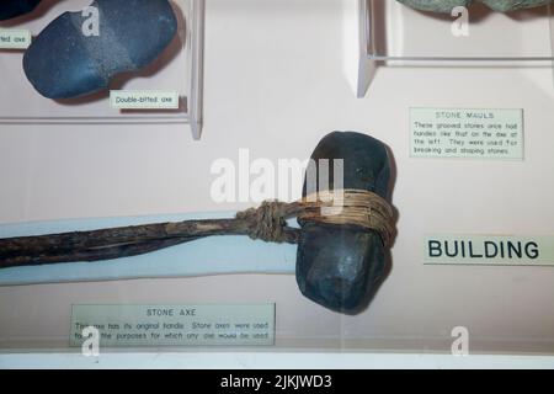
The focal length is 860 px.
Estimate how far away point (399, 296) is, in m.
0.76
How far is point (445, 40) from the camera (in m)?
0.80
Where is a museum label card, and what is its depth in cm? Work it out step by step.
Location: (175, 324)
Edges: (72, 326), (273, 324)
Span in pixels = √((273 - 72)² + (326 - 324)²) = 201 px
Actual span ≈ 17.3 cm
Depth = focal length · actual span / span in pixels = 860 · 17.3 / 201 = 74.0 cm
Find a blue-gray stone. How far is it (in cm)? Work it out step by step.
Location: (342, 246)
Edges: (334, 309), (358, 133)
Span in pixels = √((358 - 334)² + (309 - 133)²) = 178 px
Actual span ≈ 14.7 cm
Depth = focal length · actual span / span in pixels = 860 · 14.7 / 178 = 71.0 cm
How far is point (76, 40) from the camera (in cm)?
74.8
